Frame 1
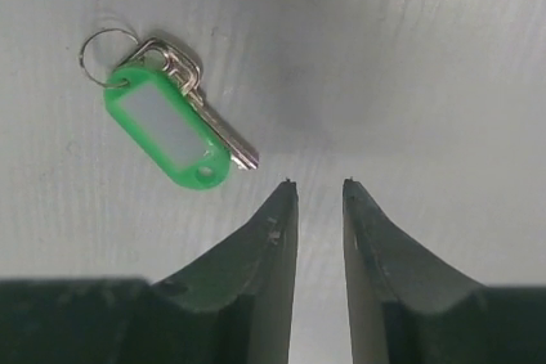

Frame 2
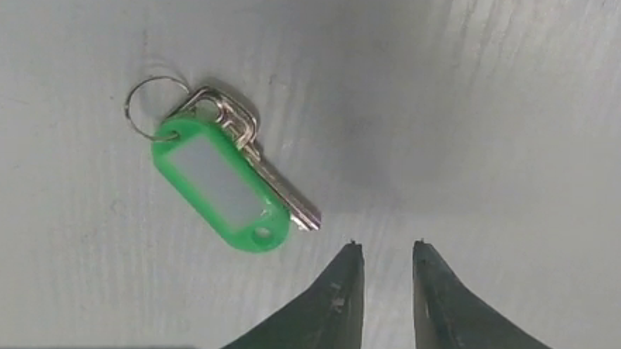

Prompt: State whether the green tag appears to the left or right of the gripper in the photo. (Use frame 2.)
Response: Left

